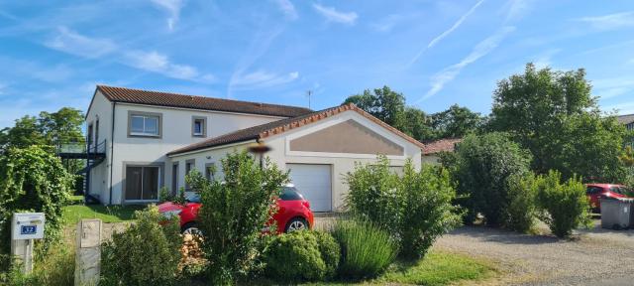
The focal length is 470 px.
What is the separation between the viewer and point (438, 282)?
7.69 m

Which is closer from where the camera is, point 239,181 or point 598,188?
point 239,181

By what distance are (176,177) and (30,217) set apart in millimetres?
18290

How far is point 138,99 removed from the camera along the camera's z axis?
81.2 ft

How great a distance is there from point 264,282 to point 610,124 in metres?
31.5

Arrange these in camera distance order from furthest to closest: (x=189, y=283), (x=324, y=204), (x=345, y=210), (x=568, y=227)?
(x=324, y=204)
(x=568, y=227)
(x=345, y=210)
(x=189, y=283)

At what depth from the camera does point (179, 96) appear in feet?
91.2

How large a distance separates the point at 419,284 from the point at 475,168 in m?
9.63

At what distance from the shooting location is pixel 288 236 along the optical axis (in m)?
7.37

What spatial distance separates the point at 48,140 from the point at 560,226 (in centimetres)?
3759

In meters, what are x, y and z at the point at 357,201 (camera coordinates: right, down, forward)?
(0.78, 1.13, 9.16)

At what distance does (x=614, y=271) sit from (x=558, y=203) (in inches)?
188

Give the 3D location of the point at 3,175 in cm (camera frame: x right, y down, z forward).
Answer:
(-447, 46, 667)

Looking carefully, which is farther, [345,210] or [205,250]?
[345,210]

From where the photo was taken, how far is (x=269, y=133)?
1736cm

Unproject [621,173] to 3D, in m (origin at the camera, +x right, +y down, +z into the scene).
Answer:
(18.43, 1.83, 28.33)

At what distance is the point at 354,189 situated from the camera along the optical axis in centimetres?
933

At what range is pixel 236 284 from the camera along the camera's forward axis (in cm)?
678

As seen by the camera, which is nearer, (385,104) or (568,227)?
(568,227)

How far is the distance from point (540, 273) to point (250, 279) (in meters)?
5.32

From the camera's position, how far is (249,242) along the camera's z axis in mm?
6930

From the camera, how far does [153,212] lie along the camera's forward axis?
21.1ft

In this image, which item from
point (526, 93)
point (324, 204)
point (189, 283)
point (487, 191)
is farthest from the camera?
point (526, 93)
